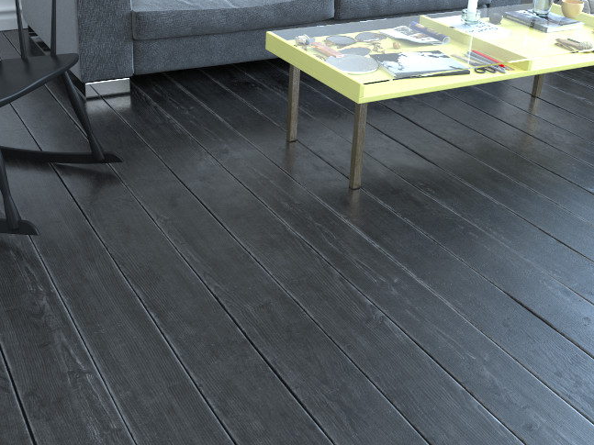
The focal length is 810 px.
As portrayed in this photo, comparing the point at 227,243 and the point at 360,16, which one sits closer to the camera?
the point at 227,243

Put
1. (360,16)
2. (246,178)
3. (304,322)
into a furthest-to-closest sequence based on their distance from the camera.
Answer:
(360,16) > (246,178) > (304,322)

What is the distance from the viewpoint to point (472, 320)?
80.8 inches

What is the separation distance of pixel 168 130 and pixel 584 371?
5.67ft

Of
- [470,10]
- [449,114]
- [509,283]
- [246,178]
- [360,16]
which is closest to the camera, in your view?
[509,283]

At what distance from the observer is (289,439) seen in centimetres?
167

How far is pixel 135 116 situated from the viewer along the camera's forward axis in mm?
3121

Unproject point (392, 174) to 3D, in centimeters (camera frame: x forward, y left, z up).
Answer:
(277, -33, 16)

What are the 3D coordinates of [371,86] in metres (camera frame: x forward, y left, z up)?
(2.50, -0.23, 0.42)

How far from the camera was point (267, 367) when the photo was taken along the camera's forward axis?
6.11 feet

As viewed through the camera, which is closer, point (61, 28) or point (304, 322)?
point (304, 322)

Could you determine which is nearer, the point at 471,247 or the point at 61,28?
the point at 471,247

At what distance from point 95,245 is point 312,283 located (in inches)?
24.4

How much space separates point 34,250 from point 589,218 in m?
1.68

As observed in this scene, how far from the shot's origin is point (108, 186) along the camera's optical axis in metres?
2.59

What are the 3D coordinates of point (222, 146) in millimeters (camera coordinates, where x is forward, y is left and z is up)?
(2911, 269, 276)

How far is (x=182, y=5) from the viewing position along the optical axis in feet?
10.7

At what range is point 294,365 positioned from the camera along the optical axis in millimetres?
1867

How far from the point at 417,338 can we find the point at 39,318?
0.91 metres

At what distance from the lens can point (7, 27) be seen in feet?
13.3

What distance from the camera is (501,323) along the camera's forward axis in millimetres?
2048

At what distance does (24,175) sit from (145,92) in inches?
34.4

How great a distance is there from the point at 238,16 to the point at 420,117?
0.89 m
